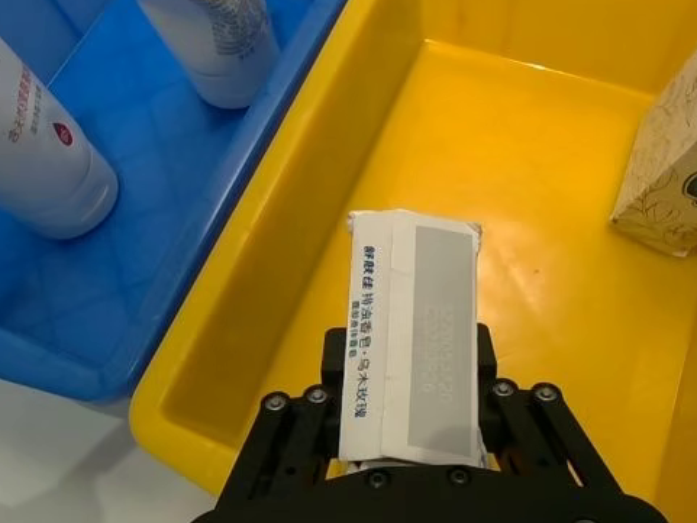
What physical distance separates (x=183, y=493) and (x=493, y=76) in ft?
0.77

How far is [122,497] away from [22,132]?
14.7cm

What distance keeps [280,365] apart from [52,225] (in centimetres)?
12.2

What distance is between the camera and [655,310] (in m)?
0.22

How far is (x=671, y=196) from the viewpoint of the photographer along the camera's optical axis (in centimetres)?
20.1

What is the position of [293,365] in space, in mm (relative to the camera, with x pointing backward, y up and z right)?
(-238, -44, -23)

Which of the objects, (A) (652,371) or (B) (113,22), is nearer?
(A) (652,371)

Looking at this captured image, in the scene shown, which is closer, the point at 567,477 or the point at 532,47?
the point at 567,477

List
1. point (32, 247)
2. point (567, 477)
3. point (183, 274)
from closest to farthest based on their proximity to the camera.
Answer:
point (567, 477) < point (183, 274) < point (32, 247)

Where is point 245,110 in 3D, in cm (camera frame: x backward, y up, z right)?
(-29.3, 7.5, -5.1)

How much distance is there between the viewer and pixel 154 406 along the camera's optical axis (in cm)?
16.7

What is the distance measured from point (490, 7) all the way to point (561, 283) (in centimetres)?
12.8

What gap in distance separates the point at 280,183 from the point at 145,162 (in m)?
0.12

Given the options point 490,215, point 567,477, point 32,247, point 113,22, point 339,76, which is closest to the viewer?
point 567,477

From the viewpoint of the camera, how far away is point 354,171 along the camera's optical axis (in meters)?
0.26

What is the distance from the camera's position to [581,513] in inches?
4.15

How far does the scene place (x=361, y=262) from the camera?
0.15 metres

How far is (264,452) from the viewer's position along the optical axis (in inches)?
5.39

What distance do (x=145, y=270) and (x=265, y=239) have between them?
95 mm

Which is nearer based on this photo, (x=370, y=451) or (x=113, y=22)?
(x=370, y=451)

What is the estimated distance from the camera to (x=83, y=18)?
32.3 cm

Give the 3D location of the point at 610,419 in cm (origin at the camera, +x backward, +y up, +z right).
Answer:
(-21.1, -6.1, 10.2)

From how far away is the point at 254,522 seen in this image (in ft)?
0.36
